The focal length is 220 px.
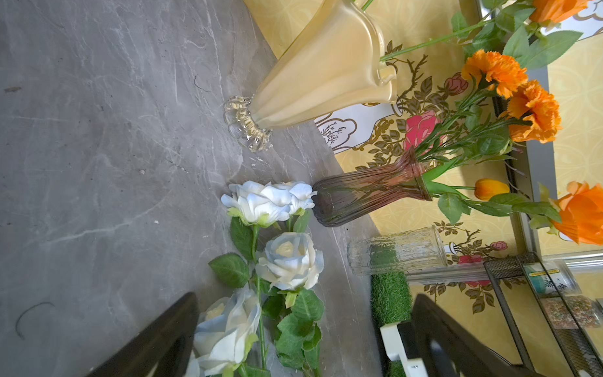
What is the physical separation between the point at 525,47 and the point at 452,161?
17.2cm

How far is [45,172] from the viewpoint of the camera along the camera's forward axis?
16.9 cm

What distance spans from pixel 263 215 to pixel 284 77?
0.540 ft

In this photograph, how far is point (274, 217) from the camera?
11.25 inches

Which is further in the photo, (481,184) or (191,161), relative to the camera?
(481,184)

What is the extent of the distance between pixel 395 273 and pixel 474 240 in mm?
341

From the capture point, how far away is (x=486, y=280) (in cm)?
75.9

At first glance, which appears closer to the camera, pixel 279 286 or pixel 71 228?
pixel 71 228

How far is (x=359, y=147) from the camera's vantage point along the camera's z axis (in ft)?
2.146

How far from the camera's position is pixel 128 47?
0.246 metres

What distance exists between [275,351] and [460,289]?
31.87 inches

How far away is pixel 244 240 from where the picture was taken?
294 mm

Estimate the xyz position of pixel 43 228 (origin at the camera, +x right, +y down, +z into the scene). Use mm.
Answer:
(-190, 27, 161)

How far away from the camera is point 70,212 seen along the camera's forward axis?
175 mm

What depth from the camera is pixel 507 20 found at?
293 mm

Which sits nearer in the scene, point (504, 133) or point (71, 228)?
point (71, 228)

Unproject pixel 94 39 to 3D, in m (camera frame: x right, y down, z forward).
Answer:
(-0.213, -0.143, 0.220)

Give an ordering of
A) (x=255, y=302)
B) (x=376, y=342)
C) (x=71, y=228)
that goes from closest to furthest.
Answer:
(x=71, y=228) → (x=255, y=302) → (x=376, y=342)

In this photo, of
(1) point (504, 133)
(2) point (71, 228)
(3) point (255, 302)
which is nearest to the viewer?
(2) point (71, 228)

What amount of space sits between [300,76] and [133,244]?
239mm

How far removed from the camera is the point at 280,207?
0.930ft

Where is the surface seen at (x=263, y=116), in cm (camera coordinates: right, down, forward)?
(-5.7, -10.0, 32.2)
